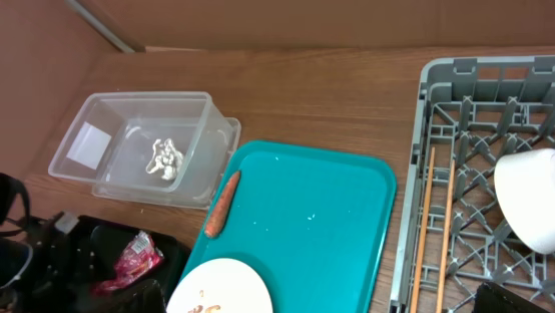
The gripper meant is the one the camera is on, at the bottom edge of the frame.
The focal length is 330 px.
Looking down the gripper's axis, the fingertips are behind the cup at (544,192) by 0.221 m.
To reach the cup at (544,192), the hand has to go right.
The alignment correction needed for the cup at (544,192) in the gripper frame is 0.228 m right and 0.076 m down.
